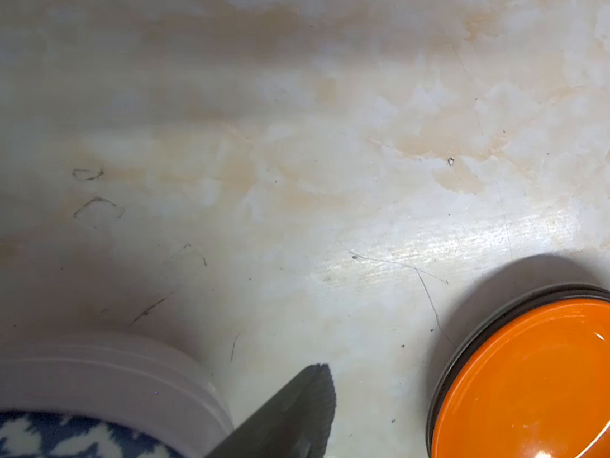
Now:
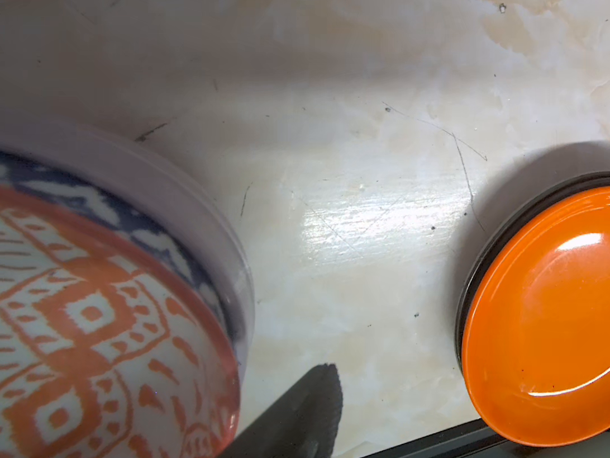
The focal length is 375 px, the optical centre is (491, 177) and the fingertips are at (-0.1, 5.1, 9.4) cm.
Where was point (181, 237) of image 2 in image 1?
[171, 443]
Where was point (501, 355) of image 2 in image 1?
[470, 454]
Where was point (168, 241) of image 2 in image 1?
[162, 453]
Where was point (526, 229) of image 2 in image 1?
[488, 344]
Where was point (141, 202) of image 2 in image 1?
[140, 423]
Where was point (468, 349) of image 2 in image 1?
[438, 452]
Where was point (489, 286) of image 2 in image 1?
[456, 394]
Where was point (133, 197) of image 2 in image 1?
[134, 422]
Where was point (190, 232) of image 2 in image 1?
[178, 435]
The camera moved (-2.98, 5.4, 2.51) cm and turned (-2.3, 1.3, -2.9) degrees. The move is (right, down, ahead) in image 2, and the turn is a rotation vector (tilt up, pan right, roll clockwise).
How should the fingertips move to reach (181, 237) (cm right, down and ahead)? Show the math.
In image 1: (171, 443)
Lens distortion: small, but non-square pixels can throw off triangulation
Depth by eye ≈ 9.2 cm
Right of the camera = (x - centre x) × depth / focal length = (181 - 491) × 9.2 / 375 = -7.6 cm
Down from the camera = (y - centre y) × depth / focal length = (237 - 177) × 9.2 / 375 = 1.5 cm
From the fingertips = (right, down, depth) - fingertips = (-7.6, 1.5, 9.2) - (-0.1, 5.1, 9.4) = (-7.5, -3.6, -0.2) cm
Between the fingers? no
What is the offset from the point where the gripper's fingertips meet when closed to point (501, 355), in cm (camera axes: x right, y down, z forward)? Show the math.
In image 1: (470, 454)
Lens distortion: small, but non-square pixels can throw off triangulation
Depth by eye ≈ 20.6 cm
Right of the camera ≈ 0.6 cm
Down from the camera ≈ 9.1 cm
From the fingertips = (right, down, depth) - fingertips = (0.6, 9.1, 20.6) - (-0.1, 5.1, 9.4) = (0.7, 4.0, 11.2) cm
Between the fingers? no
